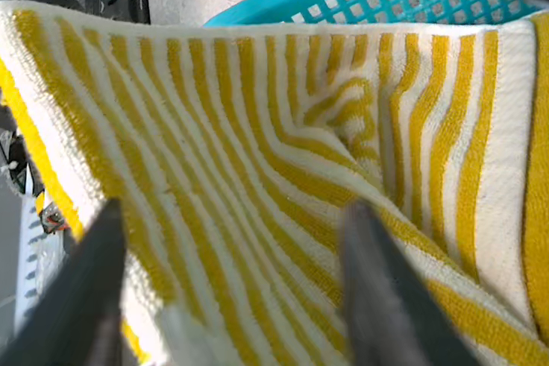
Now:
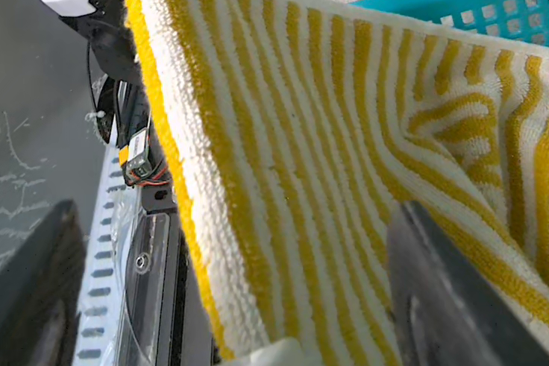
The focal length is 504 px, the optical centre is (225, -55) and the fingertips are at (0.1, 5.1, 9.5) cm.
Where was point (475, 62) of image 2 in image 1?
[361, 50]
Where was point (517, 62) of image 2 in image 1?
[397, 42]
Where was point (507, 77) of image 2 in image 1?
[386, 57]
